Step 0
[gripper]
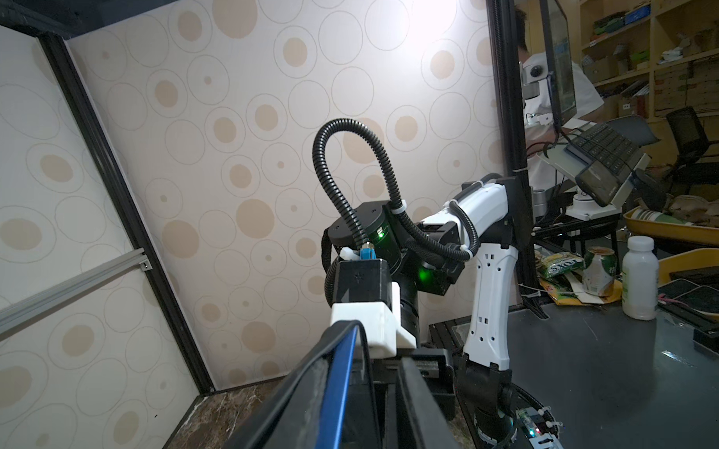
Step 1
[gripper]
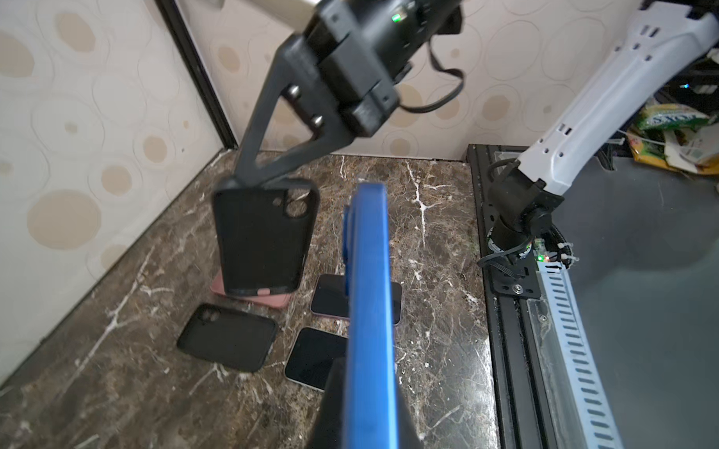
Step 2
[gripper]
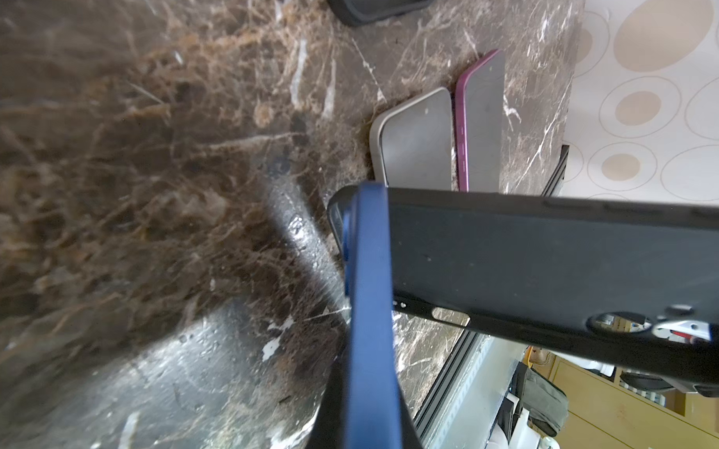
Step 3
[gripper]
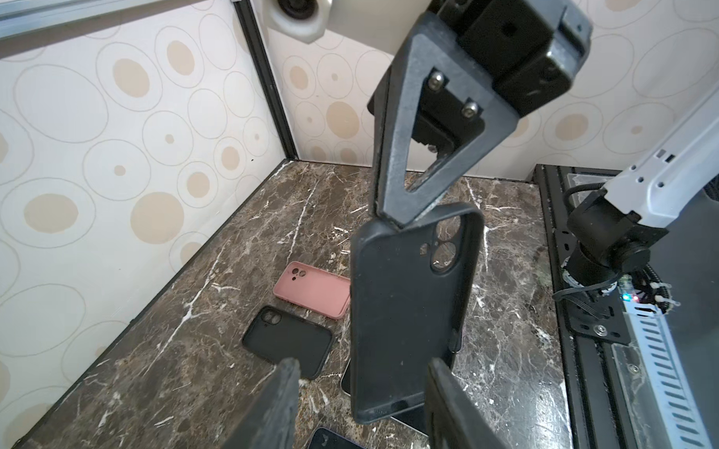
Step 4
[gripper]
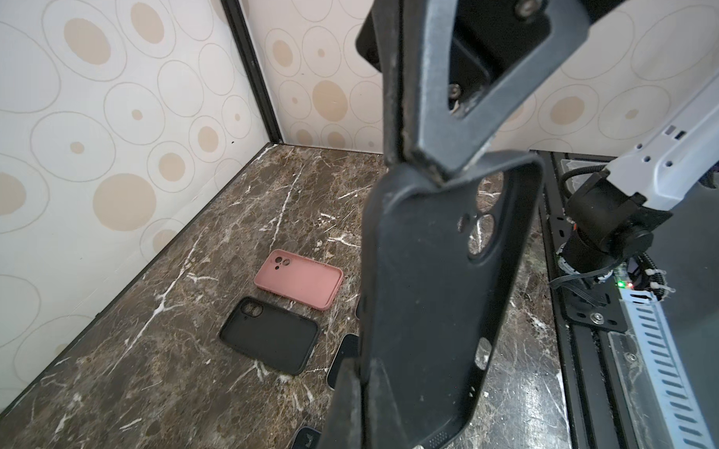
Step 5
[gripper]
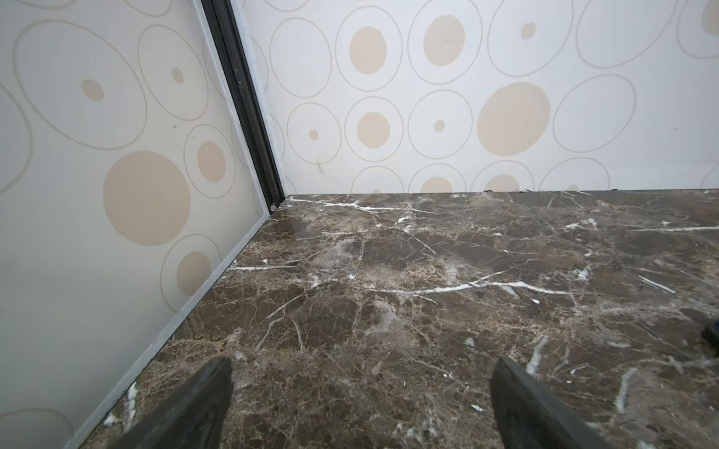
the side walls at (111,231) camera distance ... 273 mm
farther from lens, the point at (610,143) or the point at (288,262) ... the point at (610,143)
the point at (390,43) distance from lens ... 395 mm
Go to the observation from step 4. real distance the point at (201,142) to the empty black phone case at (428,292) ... 704 mm
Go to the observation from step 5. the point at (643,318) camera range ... 228 mm
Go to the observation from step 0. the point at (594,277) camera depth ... 701 mm
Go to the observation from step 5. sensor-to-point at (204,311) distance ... 292 mm
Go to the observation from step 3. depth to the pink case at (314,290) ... 489 mm
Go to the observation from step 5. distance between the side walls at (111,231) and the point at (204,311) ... 121 mm
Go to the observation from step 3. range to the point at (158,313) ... 510 mm
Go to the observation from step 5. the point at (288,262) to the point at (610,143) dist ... 516 mm
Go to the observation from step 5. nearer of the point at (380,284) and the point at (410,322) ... the point at (410,322)
